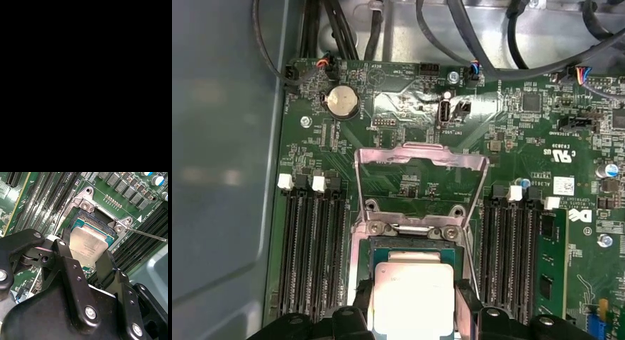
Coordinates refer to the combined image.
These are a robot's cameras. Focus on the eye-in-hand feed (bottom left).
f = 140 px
The open socket at (98, 219) is at a depth of 6.2 in.
The camera sees the cpu at (89, 245) at a depth of 5.8 in.
By my estimate, the spot at (28, 207) is 5.6 in from the camera.
Between the spot at (22, 212) and the spot at (17, 261), the object deeper in the scene is the spot at (22, 212).
